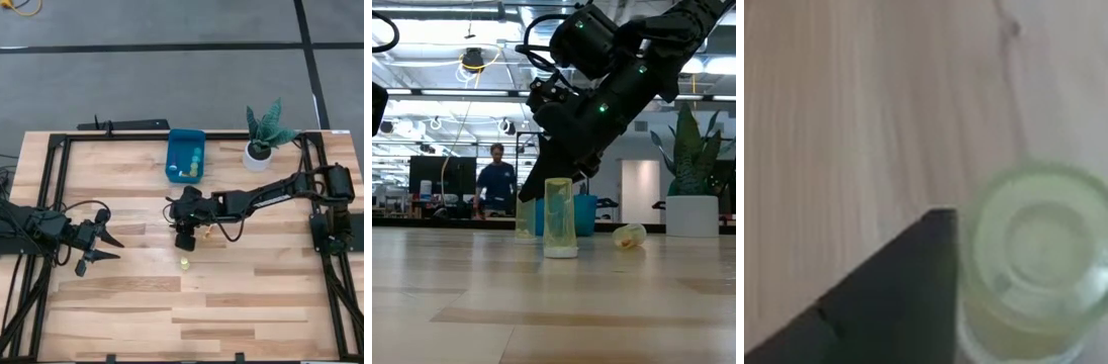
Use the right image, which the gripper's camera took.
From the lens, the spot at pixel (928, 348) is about eight centimetres away.
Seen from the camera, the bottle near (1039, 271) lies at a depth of ten centimetres.
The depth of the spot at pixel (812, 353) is seven centimetres.
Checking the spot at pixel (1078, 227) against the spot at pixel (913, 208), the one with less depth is the spot at pixel (1078, 227).
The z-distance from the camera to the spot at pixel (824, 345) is seven centimetres.
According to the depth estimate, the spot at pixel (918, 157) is seventeen centimetres from the camera.
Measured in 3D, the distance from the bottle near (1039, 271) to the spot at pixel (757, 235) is eight centimetres.
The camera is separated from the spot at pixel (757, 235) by seventeen centimetres.
